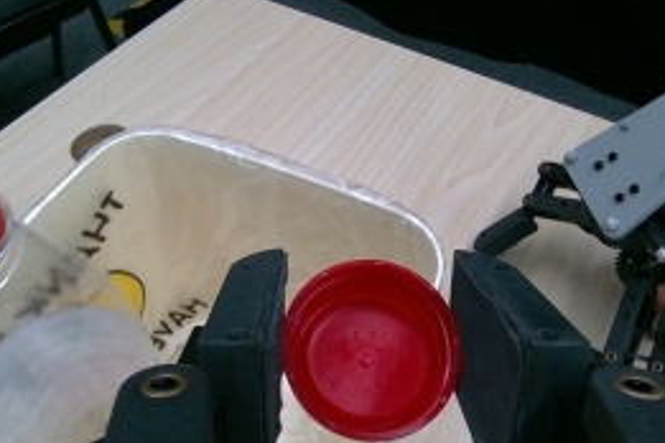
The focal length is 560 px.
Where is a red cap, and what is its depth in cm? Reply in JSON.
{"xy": [370, 367], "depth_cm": 9.6}
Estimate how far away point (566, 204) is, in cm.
33.3
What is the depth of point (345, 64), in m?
0.505
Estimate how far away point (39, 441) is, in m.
0.164
